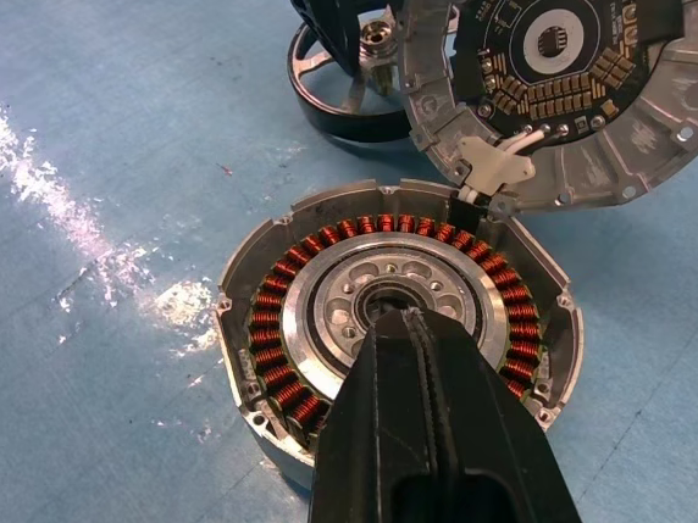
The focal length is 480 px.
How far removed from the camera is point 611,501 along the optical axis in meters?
0.130

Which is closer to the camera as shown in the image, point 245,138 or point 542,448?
point 542,448

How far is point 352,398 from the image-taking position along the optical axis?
7.2cm

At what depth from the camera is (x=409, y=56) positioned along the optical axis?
0.478ft

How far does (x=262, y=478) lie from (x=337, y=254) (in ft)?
0.229

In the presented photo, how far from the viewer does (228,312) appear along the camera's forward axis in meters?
0.136

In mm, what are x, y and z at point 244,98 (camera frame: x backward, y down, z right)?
(-246, -83, -53)

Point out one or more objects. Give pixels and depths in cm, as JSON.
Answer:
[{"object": "motor housing", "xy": [338, 310], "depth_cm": 13.7}]

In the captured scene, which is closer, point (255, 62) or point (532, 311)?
point (532, 311)

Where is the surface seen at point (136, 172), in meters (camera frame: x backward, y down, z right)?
(-0.219, -0.041, -0.097)

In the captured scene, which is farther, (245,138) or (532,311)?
(245,138)

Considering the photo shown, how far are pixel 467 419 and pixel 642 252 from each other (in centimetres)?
14.8

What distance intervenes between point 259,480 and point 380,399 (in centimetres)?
8.9

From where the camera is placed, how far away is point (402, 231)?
15.4 centimetres

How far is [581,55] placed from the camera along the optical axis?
125mm

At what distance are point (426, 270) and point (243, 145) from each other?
123 mm

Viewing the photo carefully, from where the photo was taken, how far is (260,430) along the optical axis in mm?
112

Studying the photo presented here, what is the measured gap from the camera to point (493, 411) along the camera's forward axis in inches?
2.61
